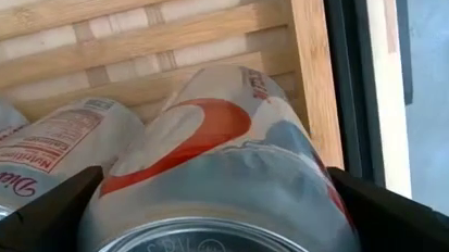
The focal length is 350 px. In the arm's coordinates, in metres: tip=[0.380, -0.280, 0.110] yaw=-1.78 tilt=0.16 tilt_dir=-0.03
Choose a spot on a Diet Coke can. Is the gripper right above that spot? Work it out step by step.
Diet Coke can: at (211, 186)
Where the gripper would land: (220, 180)
Error right in the image ≈ -0.005 m
Error up in the image ≈ 0.012 m
Image right, in the arm's axes = (cos(yaw), sin(yaw)) = (cos(-1.78), sin(-1.78)) = (-0.208, -0.978)
Image up, in the arm's axes = (-sin(yaw), cos(yaw)) = (0.978, -0.208)
Move = error right · image right + error up · image up = -0.005 · (-0.208, -0.978) + 0.012 · (0.978, -0.208) = (0.013, 0.002) m
Goal = tip + move = (0.380, -0.280) + (0.013, 0.002) = (0.393, -0.278) m
Distance to move = √(0.013² + 0.002²) = 0.013 m
Lined up (within 0.02 m)? 0.013 < 0.02, so yes
